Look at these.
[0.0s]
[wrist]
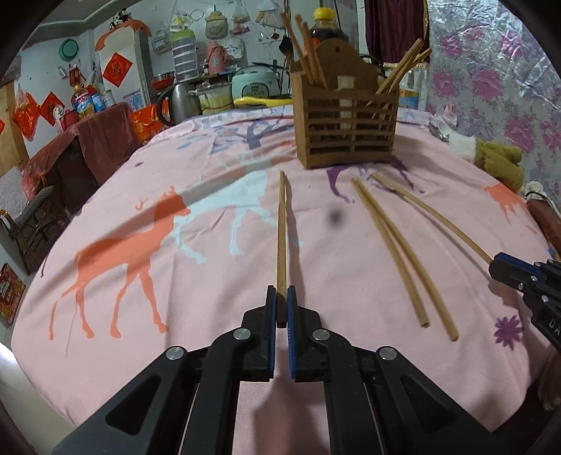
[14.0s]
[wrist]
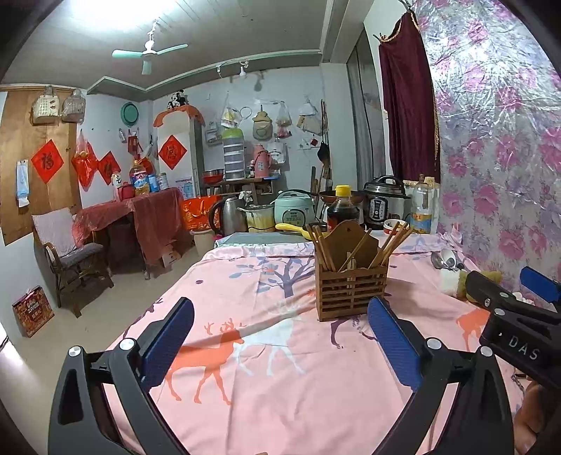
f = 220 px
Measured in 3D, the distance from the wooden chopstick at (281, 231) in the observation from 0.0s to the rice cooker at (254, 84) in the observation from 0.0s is 841 millimetres.
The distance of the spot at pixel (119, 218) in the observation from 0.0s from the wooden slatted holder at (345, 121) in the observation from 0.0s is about 333 millimetres.
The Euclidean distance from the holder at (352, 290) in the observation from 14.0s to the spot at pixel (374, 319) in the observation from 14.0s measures 320 millimetres.
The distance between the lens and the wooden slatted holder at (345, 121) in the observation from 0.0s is 245 millimetres.
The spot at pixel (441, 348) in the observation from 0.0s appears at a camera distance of 103 millimetres.
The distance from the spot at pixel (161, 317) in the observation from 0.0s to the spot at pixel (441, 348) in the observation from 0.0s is 204 millimetres.
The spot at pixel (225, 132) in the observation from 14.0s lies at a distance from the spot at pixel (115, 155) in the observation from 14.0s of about 1535 millimetres.
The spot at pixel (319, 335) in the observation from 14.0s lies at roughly 387 millimetres from the camera.
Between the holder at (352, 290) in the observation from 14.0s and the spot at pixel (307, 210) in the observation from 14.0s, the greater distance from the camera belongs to the spot at pixel (307, 210) in the observation from 14.0s.
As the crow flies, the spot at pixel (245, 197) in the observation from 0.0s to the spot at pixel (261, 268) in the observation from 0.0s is 108 millimetres.
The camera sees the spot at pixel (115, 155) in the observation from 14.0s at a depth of 2034 millimetres.
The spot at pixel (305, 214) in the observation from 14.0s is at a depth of 1087 millimetres.
